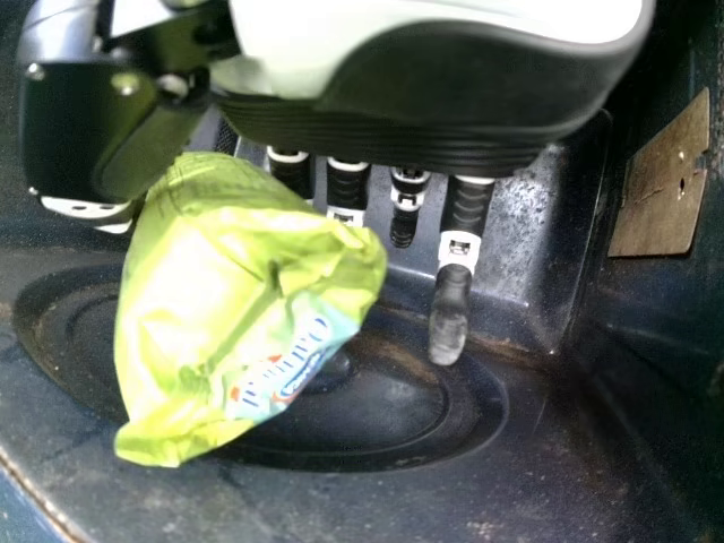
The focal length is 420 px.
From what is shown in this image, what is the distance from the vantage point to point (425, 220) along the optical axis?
319mm

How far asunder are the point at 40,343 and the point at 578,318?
10.53 inches

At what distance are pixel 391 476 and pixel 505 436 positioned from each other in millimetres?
53

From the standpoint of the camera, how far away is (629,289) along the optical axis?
0.15 meters

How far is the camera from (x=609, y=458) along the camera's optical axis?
10.2 centimetres

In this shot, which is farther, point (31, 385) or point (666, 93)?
point (666, 93)

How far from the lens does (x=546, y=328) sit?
0.27 meters

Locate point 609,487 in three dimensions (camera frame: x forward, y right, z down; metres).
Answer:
(0.089, 0.063, 0.066)

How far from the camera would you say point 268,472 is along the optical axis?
0.265 feet

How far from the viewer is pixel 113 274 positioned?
0.21 metres

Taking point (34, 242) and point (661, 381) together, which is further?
point (34, 242)

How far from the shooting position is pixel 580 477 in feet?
0.32

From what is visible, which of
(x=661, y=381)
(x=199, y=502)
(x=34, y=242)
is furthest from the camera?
(x=34, y=242)

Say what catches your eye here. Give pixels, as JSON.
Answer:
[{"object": "biscuit packet", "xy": [203, 327]}]

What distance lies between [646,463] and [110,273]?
0.26 metres

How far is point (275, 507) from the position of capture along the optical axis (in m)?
0.07

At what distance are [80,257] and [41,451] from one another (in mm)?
186

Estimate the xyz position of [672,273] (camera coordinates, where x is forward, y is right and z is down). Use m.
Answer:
(0.111, 0.094, 0.009)
